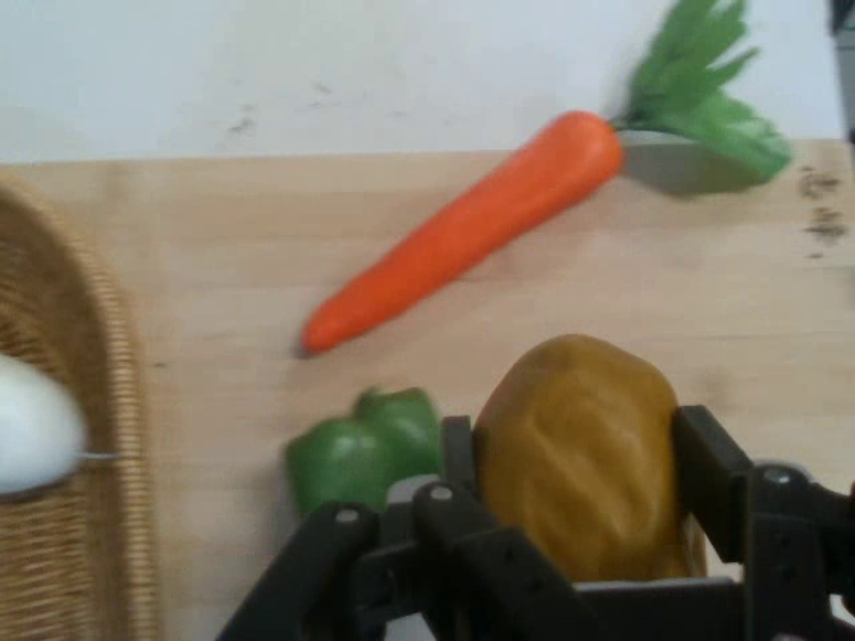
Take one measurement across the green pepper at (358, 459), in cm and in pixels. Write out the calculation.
Real size: about 6.4 cm
Edge pixels: (296, 500), (433, 411)
Size in the image = sqrt((433 - 296)^2 + (500 - 411)^2) = 163 px
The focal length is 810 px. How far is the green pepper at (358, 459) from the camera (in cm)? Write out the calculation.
Distance = focal length * real size / size in the image = 810 * 6.4 / 163 = 31.8 cm
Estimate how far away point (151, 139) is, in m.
0.418
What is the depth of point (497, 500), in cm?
16.6
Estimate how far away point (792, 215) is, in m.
0.411
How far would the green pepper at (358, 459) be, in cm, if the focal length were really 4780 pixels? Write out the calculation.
Distance = focal length * real size / size in the image = 4780 * 6.4 / 163 = 187.7 cm
